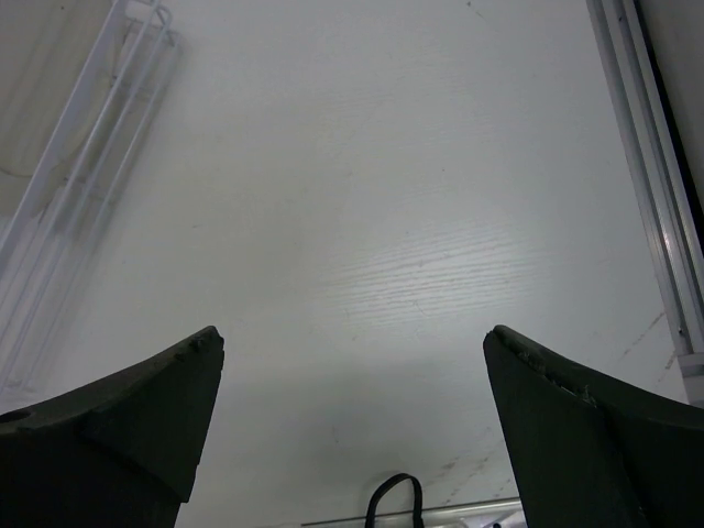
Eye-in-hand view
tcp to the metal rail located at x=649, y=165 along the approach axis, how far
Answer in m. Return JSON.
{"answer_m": 0.233}
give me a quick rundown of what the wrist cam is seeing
The camera looks down at a mostly bare white surface with faint wood grain and some scuff marks, between two dark gripper fingers. There's a white wire rack at the upper left and a silver metal rail along the right side. A black loop sticks up at the bottom edge, near another strip of metal.
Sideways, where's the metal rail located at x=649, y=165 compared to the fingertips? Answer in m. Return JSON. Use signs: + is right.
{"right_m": 0.260}
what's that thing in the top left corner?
It's part of a white wire rack or basket.
